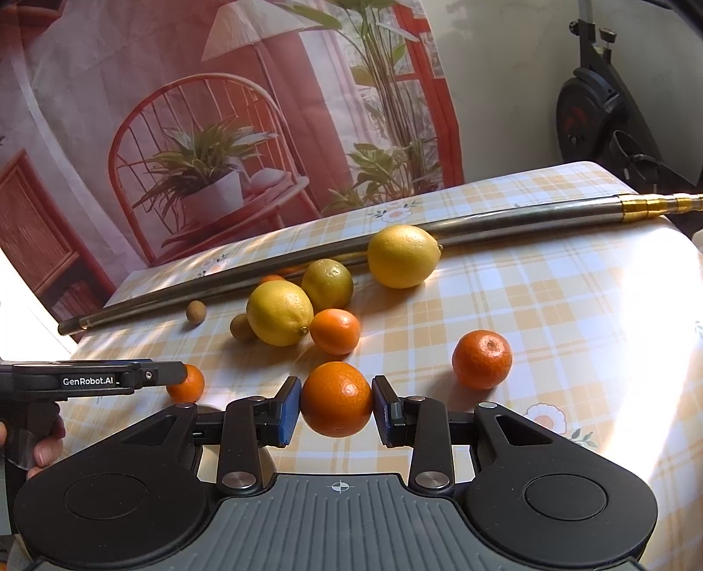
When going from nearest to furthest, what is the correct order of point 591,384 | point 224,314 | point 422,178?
point 591,384
point 224,314
point 422,178

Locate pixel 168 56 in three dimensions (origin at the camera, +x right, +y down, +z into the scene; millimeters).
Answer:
(-345, -513, 454)

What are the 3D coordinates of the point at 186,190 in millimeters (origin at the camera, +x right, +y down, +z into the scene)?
(-330, -254, 633)

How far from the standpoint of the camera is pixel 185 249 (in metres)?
0.702

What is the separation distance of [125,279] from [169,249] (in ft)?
0.417

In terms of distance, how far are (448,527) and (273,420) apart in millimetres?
65

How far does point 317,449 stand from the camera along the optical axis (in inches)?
8.20

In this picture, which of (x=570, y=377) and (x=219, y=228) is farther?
(x=219, y=228)

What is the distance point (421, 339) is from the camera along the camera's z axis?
24.7 cm

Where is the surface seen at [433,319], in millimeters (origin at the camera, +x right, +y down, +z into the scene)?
(77, 10, 256)

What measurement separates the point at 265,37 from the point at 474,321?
0.706 metres

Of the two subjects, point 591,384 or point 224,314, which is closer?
point 591,384

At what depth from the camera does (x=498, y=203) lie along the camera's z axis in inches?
13.64

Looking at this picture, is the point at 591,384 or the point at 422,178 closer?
the point at 591,384

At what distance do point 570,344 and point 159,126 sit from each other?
751mm

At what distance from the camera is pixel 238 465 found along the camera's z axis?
0.063 m

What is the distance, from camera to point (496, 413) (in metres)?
0.082

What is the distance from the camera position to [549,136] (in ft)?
3.354

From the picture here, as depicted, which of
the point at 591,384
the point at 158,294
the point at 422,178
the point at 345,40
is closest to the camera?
the point at 591,384

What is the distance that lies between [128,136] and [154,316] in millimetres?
410

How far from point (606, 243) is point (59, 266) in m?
0.961

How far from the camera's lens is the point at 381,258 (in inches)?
10.69

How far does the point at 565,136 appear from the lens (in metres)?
0.892
